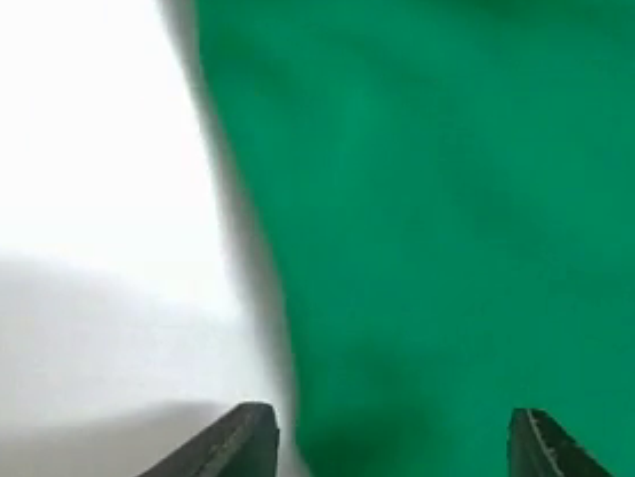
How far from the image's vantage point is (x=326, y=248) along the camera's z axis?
164mm

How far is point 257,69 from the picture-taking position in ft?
0.503

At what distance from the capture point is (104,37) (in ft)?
0.474

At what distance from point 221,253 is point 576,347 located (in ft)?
0.267

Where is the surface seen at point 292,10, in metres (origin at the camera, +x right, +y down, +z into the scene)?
(-0.004, -0.037, 0.154)

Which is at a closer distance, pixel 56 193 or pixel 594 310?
pixel 56 193

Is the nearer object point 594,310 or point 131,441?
point 131,441

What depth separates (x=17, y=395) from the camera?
0.151m

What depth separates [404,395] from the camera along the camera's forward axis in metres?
0.177

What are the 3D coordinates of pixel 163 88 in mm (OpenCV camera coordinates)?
(-24, -23, 149)

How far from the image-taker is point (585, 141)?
6.99 inches

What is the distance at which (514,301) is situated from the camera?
0.593ft

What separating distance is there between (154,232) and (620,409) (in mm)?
112

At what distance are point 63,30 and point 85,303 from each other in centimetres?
4.3

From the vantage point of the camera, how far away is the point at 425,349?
176 millimetres

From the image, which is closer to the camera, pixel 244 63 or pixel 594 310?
pixel 244 63

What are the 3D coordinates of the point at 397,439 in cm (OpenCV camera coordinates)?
(1.6, 4.0, 17.8)

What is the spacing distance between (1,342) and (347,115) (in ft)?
0.225

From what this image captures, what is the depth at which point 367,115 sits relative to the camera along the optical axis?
162 millimetres

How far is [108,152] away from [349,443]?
0.071 m

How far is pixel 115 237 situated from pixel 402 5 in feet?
0.206
